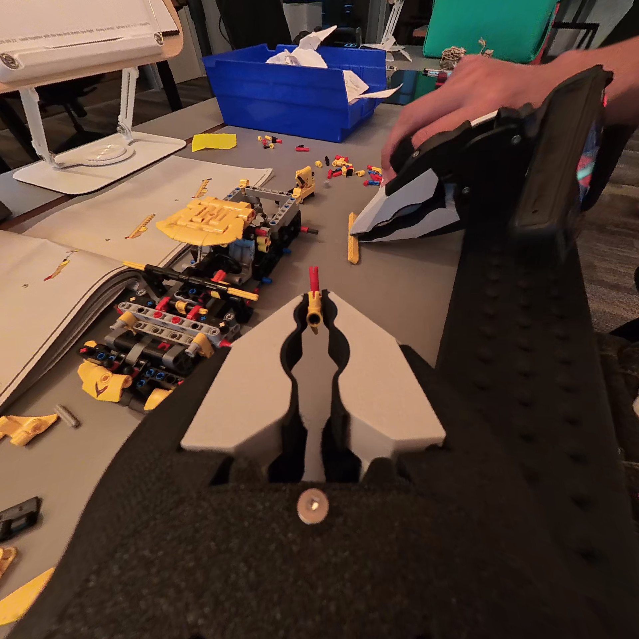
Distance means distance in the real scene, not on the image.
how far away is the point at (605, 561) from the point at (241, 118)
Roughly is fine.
My estimate is 28 inches.

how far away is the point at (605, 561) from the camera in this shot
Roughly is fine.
The point at (605, 561) sits about 5 inches away.

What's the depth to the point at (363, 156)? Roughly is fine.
About 18 inches.

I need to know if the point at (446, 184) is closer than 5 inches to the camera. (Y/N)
N

